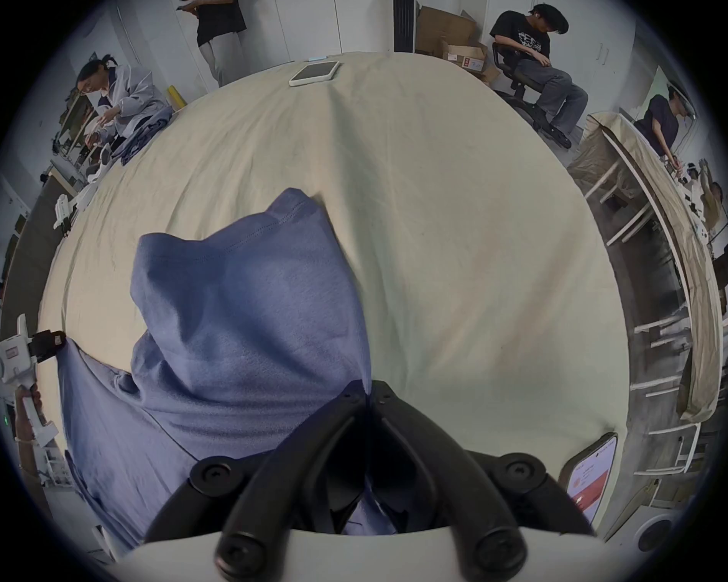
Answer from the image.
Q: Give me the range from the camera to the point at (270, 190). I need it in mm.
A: about 151 mm
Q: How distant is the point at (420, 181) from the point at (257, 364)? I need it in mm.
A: about 166 mm
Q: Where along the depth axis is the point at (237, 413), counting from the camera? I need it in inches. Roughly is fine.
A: about 4 in
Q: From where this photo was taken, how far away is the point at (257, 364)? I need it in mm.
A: about 112 mm
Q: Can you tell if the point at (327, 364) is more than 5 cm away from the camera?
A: yes
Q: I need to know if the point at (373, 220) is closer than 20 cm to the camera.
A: yes
